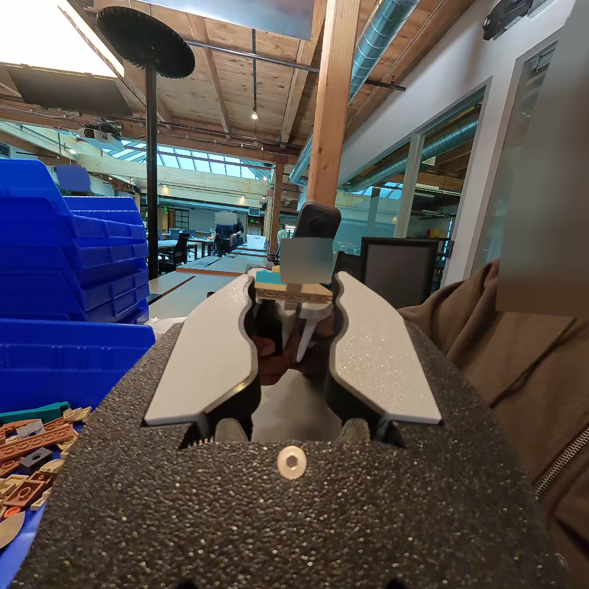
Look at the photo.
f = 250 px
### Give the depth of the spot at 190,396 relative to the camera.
6.7 cm.

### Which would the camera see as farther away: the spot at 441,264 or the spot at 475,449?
The spot at 441,264.

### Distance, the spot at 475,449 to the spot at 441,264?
296.5 cm.

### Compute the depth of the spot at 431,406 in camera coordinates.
6.4 cm.

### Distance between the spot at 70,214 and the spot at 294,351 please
28.3 cm.

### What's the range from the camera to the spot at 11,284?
27.0 cm.

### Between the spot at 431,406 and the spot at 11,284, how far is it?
40.3 cm.

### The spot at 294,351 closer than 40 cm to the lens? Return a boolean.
True

